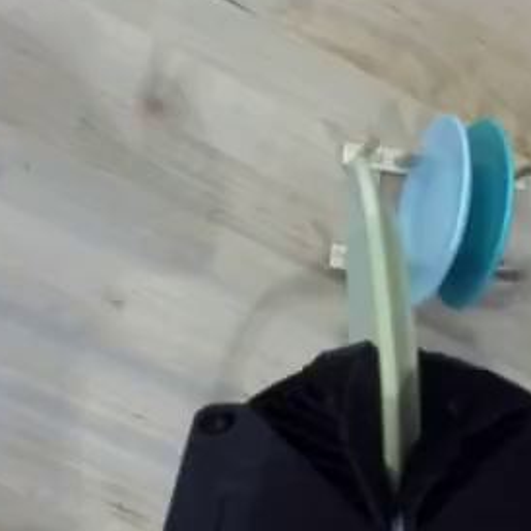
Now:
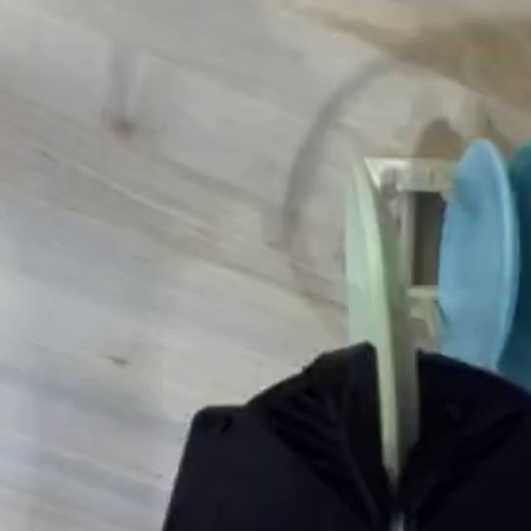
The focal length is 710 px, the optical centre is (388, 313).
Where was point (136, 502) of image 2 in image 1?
[111, 443]
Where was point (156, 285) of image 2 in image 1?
[160, 237]
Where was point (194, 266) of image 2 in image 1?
[196, 223]
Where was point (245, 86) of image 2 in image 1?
[255, 85]
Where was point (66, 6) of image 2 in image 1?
[122, 12]
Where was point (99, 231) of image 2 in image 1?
[119, 188]
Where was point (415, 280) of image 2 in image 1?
hidden
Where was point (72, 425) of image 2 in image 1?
[63, 361]
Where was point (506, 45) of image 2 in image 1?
[450, 77]
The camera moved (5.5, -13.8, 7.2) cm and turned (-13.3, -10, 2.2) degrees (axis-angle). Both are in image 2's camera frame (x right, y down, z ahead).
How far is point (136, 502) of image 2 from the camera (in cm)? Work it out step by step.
Same point in image 1: (111, 443)
Lens distortion: small
Without the rotation = (111, 443) rotated by (13.3, 10, -2.2) degrees = (251, 282)
Disparity in y = 282 − 502 = -220 px
Pixels from centre = 282 − 313 = -31 px
Depth = (focal length × move down − pixels from centre × move ahead) ÷ disparity = (710 × (-13.8) − (-31) × 7.2) ÷ (-220) = (-9798 − (-223.2)) ÷ (-220) = -9574.8 ÷ (-220) = 43.5 cm
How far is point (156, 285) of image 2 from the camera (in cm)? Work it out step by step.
Same point in image 1: (160, 237)
Lens distortion: small
Without the rotation = (160, 237) rotated by (13.3, 10, -2.2) degrees = (277, 76)
Disparity in y = 76 − 285 = -209 px
Pixels from centre = 76 − 313 = -237 px
Depth = (focal length × move down − pixels from centre × move ahead) ÷ disparity = (710 × (-13.8) − (-237) × 7.2) ÷ (-209) = (-9798 − (-1706.4)) ÷ (-209) = -8091.6 ÷ (-209) = 38.7 cm
